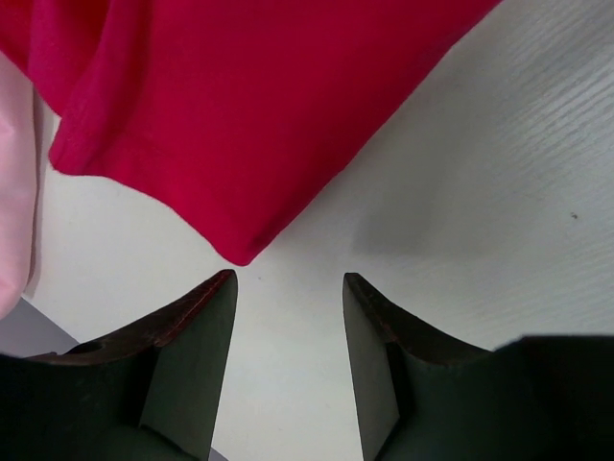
Horizontally in the image, which side of the gripper is the crimson cloth at (224, 108) on?
Left.

which direction does the crimson cloth at (224, 108) need to be dragged to reach the pale pink t-shirt at (17, 151), right or left?
Left.

